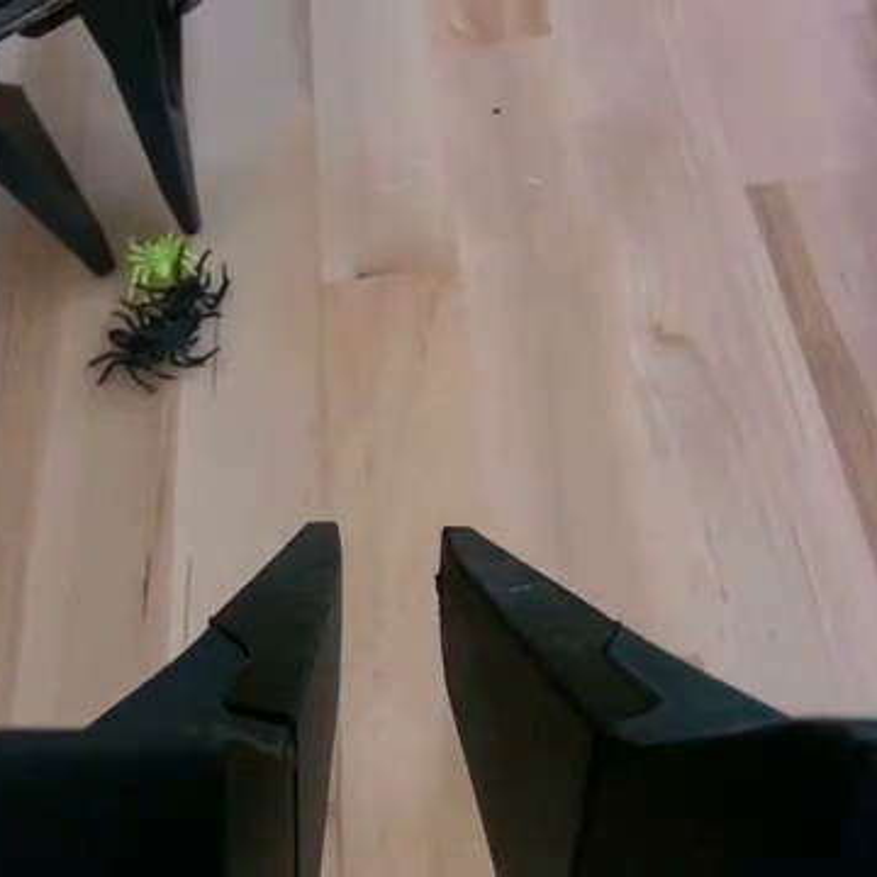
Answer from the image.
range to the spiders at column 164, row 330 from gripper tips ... 17 cm
